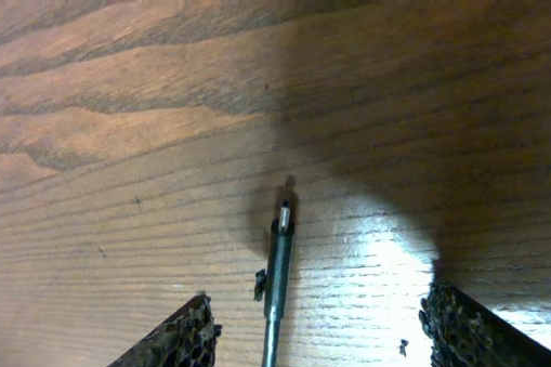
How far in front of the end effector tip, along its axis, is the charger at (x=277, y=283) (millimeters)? The charger at (x=277, y=283): 15 millimeters.
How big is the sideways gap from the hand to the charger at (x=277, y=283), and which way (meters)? Approximately 0.010 meters to the left.
